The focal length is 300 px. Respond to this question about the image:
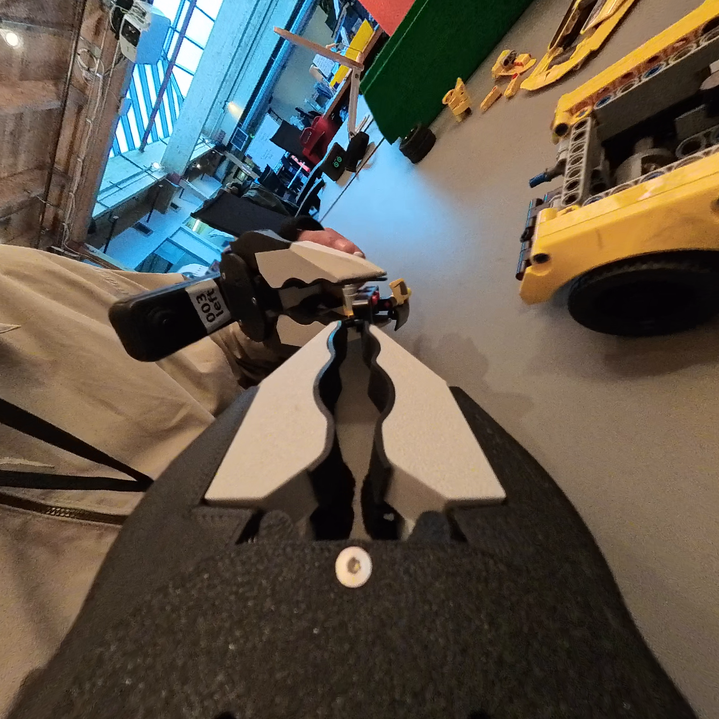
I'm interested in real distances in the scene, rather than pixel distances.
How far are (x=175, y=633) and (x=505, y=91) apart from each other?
1.465 feet

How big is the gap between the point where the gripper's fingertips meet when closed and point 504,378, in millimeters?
85

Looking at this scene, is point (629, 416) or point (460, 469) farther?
point (629, 416)

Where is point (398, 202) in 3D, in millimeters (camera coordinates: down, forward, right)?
(-218, 418, 54)

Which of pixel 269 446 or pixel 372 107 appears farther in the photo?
pixel 372 107

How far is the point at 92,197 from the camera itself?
4.497 m

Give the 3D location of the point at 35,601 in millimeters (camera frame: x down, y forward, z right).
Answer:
(158, 197, -211)

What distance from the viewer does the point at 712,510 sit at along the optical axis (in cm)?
9.0

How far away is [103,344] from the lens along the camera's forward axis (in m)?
0.295

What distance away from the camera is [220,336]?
0.422 metres

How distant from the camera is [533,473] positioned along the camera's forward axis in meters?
0.069

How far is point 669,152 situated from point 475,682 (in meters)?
0.194

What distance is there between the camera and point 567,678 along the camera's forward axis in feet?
0.128

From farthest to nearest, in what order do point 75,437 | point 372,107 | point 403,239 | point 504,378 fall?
1. point 372,107
2. point 403,239
3. point 75,437
4. point 504,378

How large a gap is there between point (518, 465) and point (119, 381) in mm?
346

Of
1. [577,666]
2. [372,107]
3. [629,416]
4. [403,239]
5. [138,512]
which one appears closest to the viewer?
[577,666]

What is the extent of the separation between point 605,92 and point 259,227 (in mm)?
1365

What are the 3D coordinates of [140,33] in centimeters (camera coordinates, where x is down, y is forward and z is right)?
(-348.2, 322.2, -234.2)

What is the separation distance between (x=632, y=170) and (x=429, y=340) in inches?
5.33

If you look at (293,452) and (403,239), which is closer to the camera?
(293,452)

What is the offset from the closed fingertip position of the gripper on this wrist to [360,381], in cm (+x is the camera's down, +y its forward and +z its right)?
(3.5, 12.3, 0.2)

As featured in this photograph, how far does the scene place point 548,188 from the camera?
0.208 m

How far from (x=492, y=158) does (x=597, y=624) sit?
340mm

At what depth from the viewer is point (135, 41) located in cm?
325.4

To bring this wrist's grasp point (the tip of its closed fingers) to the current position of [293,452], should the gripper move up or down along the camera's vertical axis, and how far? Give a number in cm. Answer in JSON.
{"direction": "down", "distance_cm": 3.8}

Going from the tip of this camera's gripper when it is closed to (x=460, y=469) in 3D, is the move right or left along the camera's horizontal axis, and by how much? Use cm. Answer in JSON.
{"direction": "right", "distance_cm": 2.4}

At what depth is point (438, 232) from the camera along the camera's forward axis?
0.965 feet
